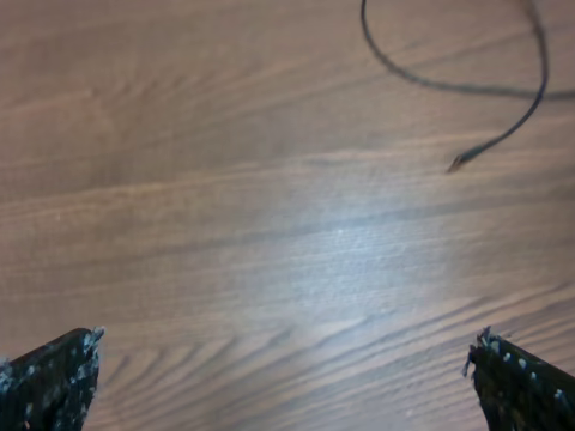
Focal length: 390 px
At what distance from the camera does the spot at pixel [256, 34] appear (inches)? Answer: I'd say 17.6 inches.
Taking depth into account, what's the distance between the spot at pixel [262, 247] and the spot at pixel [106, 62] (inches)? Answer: Somewhere around 11.1 inches.
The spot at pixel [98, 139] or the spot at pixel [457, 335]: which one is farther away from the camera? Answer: The spot at pixel [98, 139] sits farther back.
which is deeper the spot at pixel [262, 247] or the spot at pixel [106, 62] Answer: The more distant is the spot at pixel [106, 62].
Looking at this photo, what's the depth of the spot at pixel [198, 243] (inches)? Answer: 14.5 inches, roughly.
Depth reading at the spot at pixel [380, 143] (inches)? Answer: That's 15.6 inches.
